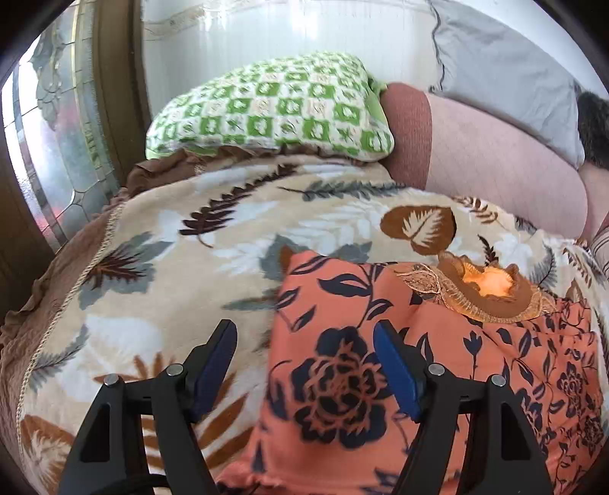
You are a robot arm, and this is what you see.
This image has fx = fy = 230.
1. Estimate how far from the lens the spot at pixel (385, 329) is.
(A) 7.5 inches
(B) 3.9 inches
B
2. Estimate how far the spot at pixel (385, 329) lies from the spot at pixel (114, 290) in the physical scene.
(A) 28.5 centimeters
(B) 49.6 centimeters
A
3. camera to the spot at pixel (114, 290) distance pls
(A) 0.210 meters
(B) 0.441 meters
A
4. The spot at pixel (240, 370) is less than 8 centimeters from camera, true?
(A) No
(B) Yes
A
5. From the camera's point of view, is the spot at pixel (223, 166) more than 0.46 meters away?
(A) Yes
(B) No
B
